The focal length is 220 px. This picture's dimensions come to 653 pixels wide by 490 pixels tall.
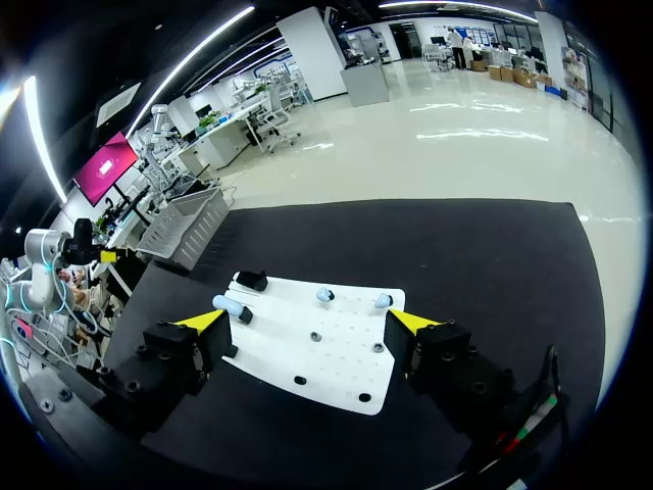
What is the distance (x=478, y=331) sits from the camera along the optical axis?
181 mm

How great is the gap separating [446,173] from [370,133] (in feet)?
4.101

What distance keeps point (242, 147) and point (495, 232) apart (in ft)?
14.821

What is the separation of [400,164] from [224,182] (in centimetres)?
256.0

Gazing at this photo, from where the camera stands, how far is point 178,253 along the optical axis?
43.3 centimetres

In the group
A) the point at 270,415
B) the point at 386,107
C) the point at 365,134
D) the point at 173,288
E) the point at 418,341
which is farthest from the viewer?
the point at 386,107

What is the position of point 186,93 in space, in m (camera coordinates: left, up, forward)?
(3.930, 4.456, 4.644)

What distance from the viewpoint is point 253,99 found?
13.925 feet

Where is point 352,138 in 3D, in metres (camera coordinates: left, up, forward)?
(-0.474, 1.236, 2.444)

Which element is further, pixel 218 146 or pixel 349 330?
pixel 218 146

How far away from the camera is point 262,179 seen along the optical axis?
257.6 centimetres

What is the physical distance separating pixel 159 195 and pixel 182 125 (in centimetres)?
413.7

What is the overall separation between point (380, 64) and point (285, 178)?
281.2 centimetres

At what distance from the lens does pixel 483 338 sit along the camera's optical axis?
173mm

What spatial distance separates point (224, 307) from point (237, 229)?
25.7 cm

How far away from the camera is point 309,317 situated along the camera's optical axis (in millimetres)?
278

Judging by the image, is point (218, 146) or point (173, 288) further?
point (218, 146)

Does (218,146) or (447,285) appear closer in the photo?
(447,285)

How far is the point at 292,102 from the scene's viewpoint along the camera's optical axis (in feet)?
16.154

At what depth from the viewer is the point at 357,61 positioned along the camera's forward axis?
9.938 ft

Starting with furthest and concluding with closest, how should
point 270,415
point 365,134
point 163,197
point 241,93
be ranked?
point 241,93 > point 163,197 > point 365,134 > point 270,415

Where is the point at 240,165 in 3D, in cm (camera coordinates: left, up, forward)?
(124.0, 121.7, 334.6)

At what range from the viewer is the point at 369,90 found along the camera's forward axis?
3.029 metres
